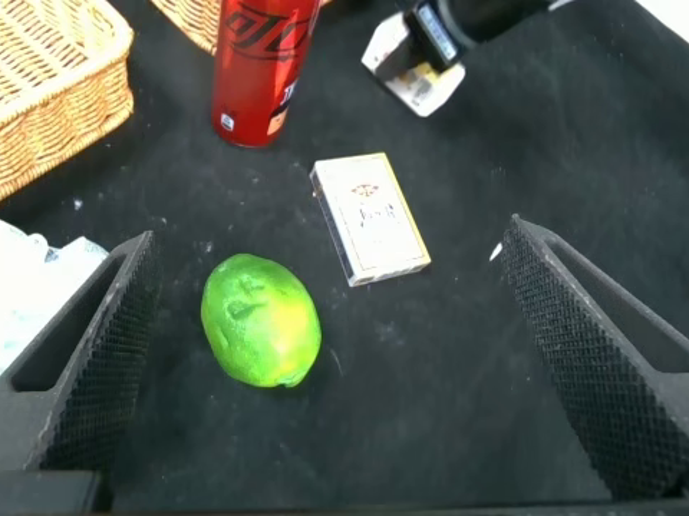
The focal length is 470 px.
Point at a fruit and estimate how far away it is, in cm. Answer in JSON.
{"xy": [260, 320], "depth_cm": 24.6}
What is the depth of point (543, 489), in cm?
31.0
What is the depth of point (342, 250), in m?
0.336
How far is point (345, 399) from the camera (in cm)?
30.1
